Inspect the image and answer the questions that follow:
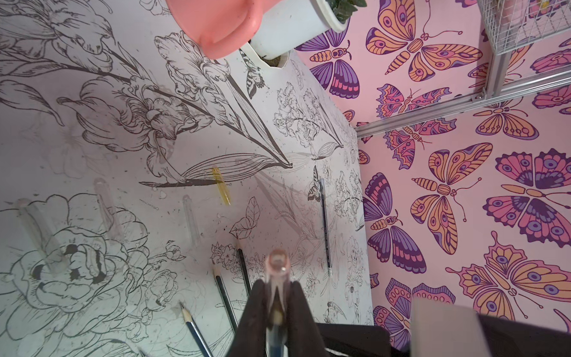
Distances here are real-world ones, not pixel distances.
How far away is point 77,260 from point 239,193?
0.563 feet

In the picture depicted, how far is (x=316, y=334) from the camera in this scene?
0.067m

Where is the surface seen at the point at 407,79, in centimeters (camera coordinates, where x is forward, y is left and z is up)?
(65.5, -36.6, 28.1)

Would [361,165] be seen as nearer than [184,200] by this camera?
No

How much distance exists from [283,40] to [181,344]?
399mm

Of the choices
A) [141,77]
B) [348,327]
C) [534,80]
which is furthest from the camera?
[534,80]

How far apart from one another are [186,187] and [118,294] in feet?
0.339

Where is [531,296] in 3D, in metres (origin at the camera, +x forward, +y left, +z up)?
(0.558, -0.598, -0.267)

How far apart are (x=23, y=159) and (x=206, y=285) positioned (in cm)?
18.2

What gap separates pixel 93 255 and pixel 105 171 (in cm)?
6.2

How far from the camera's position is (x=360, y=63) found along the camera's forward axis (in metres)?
0.597

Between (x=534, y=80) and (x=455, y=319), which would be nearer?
(x=455, y=319)

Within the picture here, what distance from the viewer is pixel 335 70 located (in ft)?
2.023

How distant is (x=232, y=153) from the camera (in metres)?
0.299

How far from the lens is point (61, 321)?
145mm

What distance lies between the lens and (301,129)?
0.479 m

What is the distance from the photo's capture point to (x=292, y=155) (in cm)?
43.2

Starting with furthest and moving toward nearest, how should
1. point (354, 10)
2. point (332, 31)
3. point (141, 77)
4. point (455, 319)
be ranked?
point (332, 31) → point (354, 10) → point (141, 77) → point (455, 319)

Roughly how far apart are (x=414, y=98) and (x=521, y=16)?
0.462 meters

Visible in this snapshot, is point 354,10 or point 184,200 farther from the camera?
point 354,10

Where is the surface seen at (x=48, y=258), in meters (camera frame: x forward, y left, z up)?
(0.142, 0.161, -0.051)

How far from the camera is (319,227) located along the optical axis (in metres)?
0.480

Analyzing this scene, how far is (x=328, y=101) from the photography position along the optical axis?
651 mm
